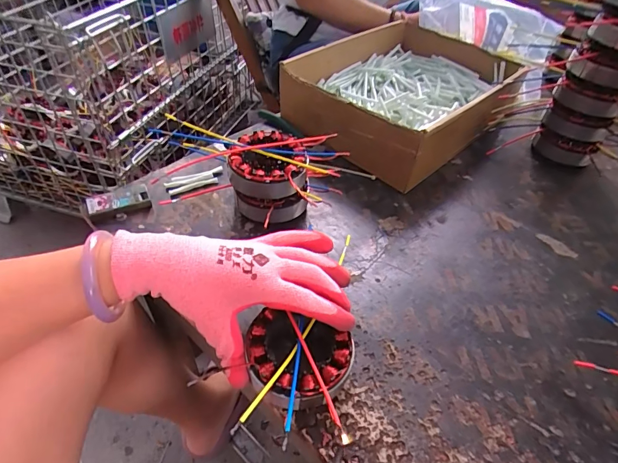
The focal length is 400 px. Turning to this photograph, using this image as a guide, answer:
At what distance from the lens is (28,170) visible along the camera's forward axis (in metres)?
1.051

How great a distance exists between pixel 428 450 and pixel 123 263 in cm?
26.5

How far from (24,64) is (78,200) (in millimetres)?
498

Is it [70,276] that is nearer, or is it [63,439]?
[70,276]

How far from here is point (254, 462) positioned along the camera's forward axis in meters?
0.651

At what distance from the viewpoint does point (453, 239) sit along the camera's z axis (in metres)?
0.465

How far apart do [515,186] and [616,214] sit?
0.415 feet

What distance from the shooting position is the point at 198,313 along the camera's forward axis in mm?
293

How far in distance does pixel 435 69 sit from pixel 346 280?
1.619 ft

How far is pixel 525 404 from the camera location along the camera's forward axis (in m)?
0.331

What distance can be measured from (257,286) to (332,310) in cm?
6.1

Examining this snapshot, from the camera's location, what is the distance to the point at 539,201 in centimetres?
52.5

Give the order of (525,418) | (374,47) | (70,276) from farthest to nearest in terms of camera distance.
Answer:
(374,47) > (525,418) > (70,276)

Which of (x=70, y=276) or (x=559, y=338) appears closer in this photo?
(x=70, y=276)

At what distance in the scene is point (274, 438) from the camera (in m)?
0.816

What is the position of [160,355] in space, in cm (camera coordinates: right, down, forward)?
(-17.5, 14.6, 46.5)

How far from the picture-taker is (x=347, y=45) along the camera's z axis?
0.630 metres

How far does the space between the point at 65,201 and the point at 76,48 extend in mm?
494

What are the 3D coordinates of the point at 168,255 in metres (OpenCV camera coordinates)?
(-0.101, 0.017, 0.286)

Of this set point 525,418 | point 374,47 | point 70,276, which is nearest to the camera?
point 70,276

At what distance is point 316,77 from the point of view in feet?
2.030

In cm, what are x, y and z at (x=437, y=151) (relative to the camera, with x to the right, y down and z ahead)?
(16.6, -10.3, 51.1)
